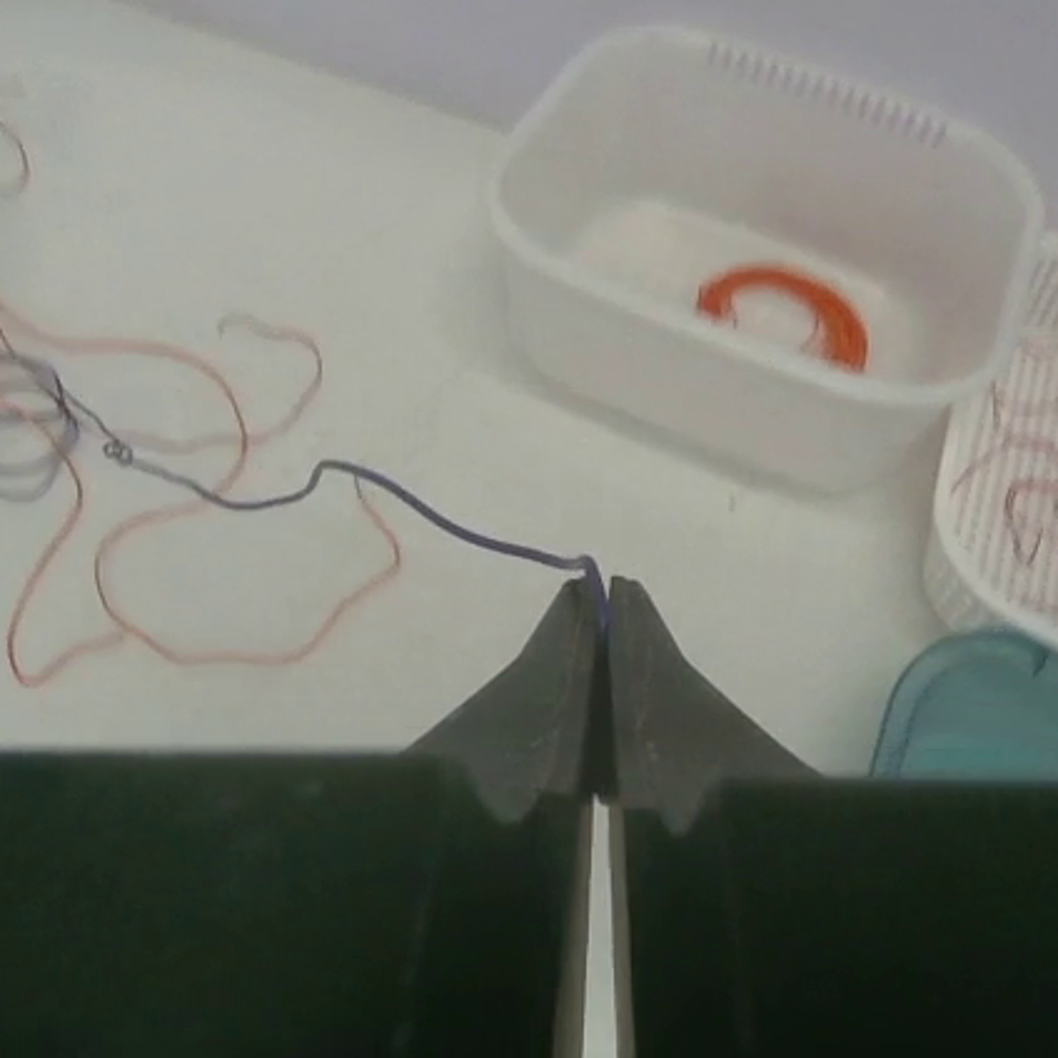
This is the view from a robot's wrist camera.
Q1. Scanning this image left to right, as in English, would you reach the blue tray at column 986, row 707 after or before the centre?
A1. After

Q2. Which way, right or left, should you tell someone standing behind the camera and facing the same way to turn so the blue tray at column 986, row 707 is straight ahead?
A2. Right

